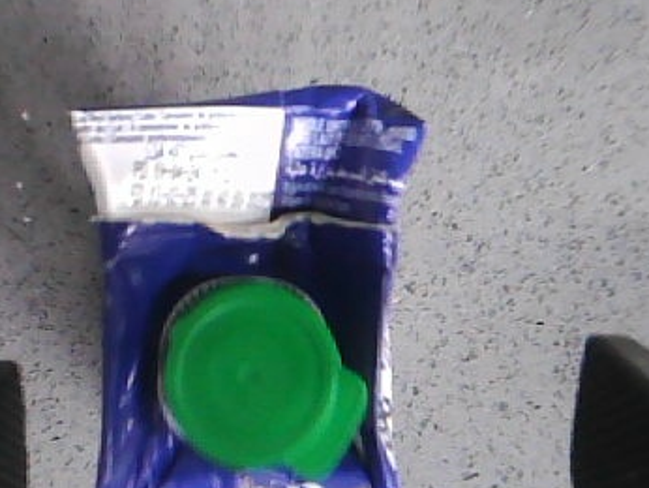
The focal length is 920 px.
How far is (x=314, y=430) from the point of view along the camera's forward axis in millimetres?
162

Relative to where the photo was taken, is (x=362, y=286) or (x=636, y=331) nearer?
(x=362, y=286)

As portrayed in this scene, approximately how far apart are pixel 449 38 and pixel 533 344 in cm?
13.6

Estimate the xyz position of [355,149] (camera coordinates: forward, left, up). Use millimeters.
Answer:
(176, -6, 18)

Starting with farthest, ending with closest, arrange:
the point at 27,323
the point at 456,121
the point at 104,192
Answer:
1. the point at 456,121
2. the point at 27,323
3. the point at 104,192

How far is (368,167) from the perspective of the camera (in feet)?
0.574

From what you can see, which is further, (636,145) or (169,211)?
(636,145)

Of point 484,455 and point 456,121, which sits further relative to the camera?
point 456,121

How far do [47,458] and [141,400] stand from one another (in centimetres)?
19.4

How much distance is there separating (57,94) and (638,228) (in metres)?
0.249

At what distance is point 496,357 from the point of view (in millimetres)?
371

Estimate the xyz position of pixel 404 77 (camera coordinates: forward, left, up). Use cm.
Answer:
(39.3, -3.5, 7.2)

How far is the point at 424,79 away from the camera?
393 millimetres

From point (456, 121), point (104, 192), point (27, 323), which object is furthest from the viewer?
point (456, 121)

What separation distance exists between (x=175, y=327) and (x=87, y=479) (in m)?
0.204

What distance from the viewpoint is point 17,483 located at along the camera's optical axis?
0.105 metres

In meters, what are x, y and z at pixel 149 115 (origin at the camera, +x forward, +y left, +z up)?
(0.167, 0.032, 0.023)

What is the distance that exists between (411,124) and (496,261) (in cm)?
21.4

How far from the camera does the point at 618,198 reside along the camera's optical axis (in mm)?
389

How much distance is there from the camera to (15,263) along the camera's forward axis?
0.364m

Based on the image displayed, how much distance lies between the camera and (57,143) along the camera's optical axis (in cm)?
37.5

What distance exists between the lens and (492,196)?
1.263ft

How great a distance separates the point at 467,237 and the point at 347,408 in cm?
22.4
